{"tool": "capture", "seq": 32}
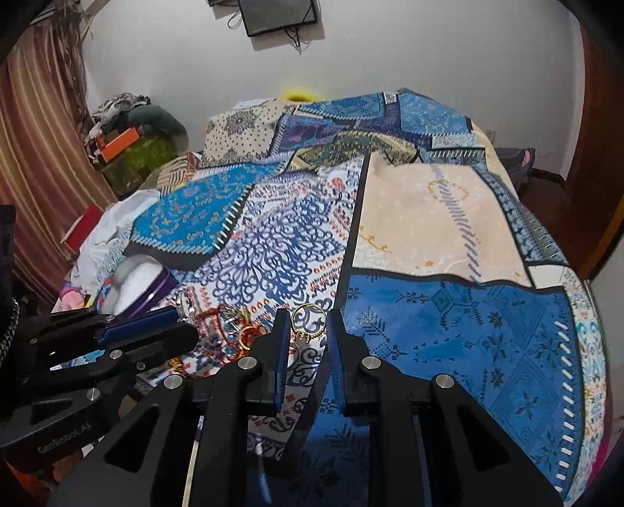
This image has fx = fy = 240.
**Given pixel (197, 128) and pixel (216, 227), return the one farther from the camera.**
Of pixel (197, 128) and pixel (216, 227), the one sitting further away is pixel (197, 128).

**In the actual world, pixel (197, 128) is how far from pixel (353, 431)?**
Going straight from pixel (197, 128) to pixel (353, 431) covers 186.4 cm.

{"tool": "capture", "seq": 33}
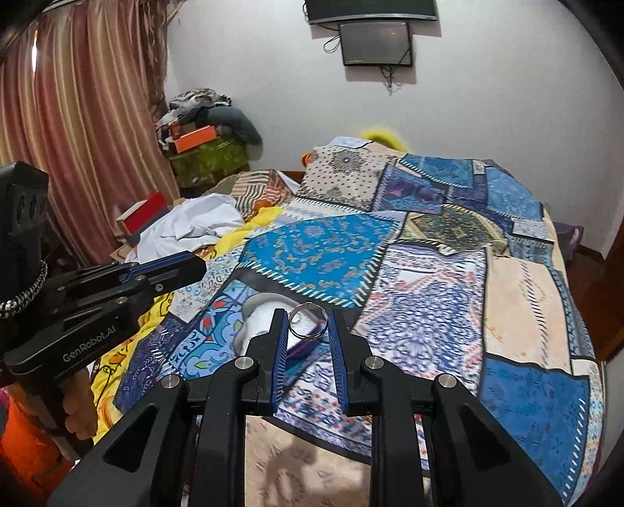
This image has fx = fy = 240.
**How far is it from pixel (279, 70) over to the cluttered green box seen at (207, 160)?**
Between pixel (279, 70) and the cluttered green box seen at (207, 160), the distance is 77.7 cm.

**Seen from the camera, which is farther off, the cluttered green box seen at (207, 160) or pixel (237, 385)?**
Comparing pixel (237, 385) and the cluttered green box seen at (207, 160), the more distant object is the cluttered green box seen at (207, 160).

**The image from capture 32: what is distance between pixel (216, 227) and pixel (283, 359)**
The Euclidean distance from pixel (216, 227) to pixel (283, 359) measures 25.0 cm.

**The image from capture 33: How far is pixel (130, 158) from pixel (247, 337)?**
Pixel (130, 158) and pixel (247, 337) sit about 180.4 cm from each other.

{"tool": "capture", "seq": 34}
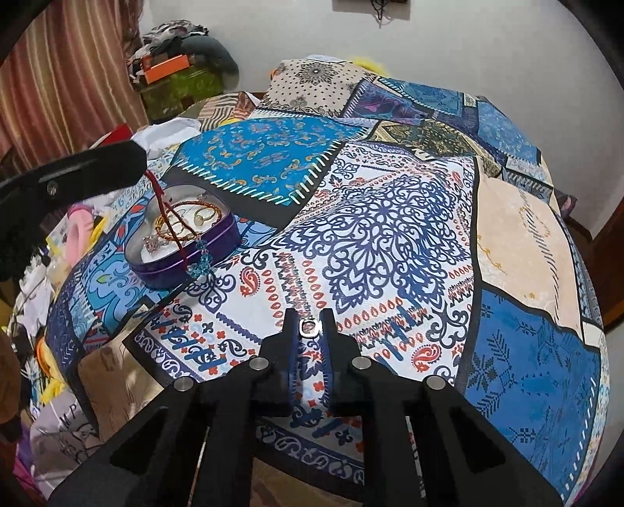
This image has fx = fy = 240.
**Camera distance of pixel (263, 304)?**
The depth of pixel (263, 304) is 12.7 cm.

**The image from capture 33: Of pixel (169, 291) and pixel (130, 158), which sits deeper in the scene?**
Looking at pixel (169, 291) and pixel (130, 158), the one further back is pixel (130, 158).

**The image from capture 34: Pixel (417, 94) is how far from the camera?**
Pixel (417, 94) sits 51.1 cm from the camera.

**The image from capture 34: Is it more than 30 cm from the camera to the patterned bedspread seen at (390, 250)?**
no

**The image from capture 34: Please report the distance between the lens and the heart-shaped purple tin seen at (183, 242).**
The heart-shaped purple tin seen at (183, 242) appears at a camera distance of 17.6 cm.

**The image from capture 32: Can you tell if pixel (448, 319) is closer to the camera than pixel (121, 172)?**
yes

